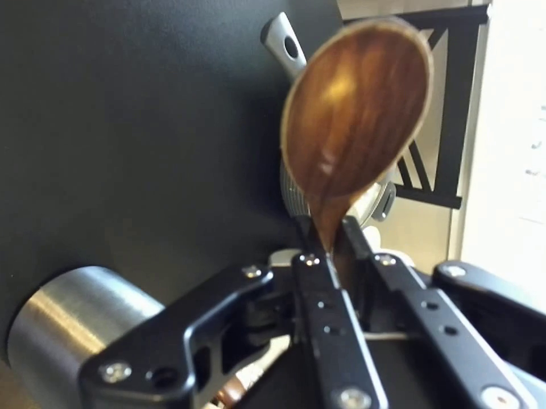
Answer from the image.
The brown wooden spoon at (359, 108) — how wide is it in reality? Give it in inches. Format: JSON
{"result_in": 2.6}
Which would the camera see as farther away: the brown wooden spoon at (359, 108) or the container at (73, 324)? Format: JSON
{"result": "container"}
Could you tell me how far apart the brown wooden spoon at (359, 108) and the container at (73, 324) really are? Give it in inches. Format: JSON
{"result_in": 12.0}
